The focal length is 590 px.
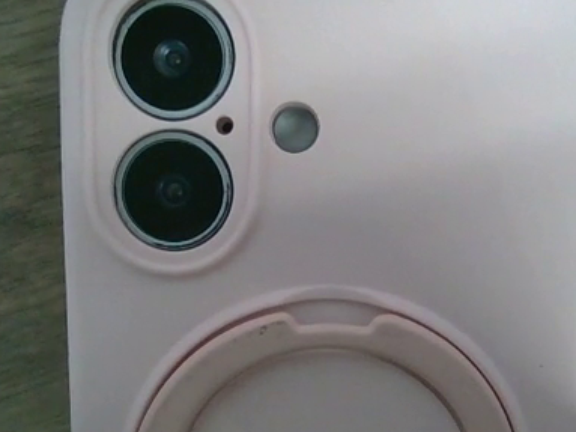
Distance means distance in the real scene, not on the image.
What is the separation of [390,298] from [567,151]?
3.1 cm

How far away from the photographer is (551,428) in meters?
0.08

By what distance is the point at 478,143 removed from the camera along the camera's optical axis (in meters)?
0.08

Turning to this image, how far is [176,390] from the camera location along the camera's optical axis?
0.08 metres

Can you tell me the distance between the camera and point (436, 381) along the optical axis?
0.08 meters

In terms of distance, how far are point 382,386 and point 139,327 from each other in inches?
1.35

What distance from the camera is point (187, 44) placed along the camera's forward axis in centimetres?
8.0

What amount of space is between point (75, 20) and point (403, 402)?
0.220 ft

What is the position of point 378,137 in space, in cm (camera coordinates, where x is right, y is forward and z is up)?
(1.2, 7.9, 1.0)

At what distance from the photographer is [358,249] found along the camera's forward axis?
79 millimetres

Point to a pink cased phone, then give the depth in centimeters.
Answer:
(405, 197), 7.9 centimeters

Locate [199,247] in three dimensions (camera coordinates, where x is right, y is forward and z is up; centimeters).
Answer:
(-1.2, 8.0, -0.4)

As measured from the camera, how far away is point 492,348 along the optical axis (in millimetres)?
79

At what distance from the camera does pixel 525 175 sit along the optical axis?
7.8 centimetres

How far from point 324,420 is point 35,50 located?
72mm
